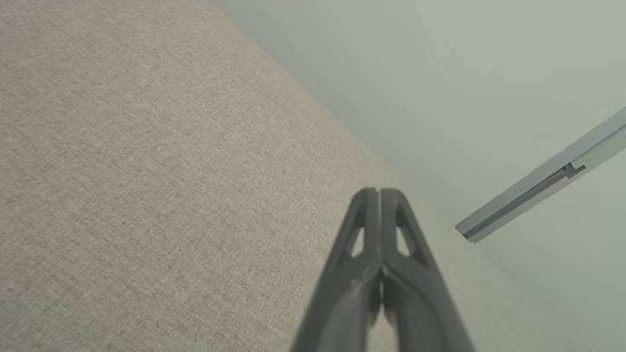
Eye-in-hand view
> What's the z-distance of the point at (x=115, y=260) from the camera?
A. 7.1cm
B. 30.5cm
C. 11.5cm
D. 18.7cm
D
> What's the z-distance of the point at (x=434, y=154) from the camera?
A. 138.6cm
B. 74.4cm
B
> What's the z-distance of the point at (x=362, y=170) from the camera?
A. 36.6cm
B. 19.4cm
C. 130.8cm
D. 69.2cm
A
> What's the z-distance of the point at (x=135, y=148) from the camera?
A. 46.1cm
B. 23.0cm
B
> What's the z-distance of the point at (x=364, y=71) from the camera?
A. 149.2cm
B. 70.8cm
B
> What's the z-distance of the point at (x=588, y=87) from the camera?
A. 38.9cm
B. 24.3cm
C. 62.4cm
C
